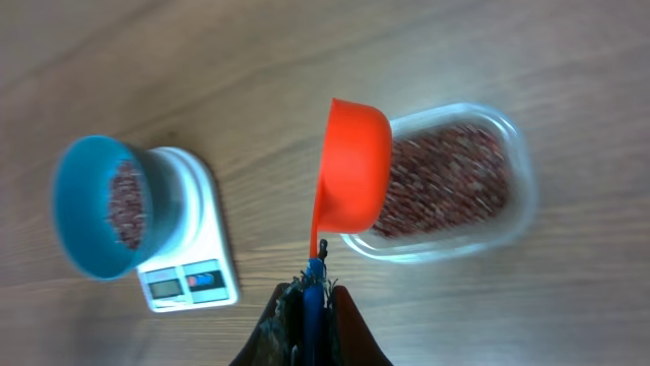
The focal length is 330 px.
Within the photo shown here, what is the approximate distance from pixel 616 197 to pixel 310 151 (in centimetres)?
28.8

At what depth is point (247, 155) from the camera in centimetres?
41.8

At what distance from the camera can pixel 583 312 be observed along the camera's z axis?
288mm

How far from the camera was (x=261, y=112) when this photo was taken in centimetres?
40.8

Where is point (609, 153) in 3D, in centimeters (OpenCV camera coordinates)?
(24.4, -2.4, 27.7)

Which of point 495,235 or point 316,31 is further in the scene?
point 316,31

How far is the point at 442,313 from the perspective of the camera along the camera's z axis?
0.33m

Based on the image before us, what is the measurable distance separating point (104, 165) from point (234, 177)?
0.17 meters

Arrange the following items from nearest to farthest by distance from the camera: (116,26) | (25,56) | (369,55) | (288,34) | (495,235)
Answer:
(495,235) → (369,55) → (288,34) → (116,26) → (25,56)

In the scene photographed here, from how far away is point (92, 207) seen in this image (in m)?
0.44

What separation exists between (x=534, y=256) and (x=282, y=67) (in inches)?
13.06

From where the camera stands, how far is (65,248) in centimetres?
39.9

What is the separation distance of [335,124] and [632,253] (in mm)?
297

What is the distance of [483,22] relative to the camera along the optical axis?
0.31 meters

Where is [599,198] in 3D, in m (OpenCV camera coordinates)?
(0.239, 0.015, 0.281)

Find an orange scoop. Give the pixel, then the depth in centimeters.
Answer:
(355, 162), 13.9 centimeters

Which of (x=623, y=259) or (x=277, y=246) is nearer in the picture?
(x=623, y=259)

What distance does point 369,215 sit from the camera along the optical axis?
144 mm
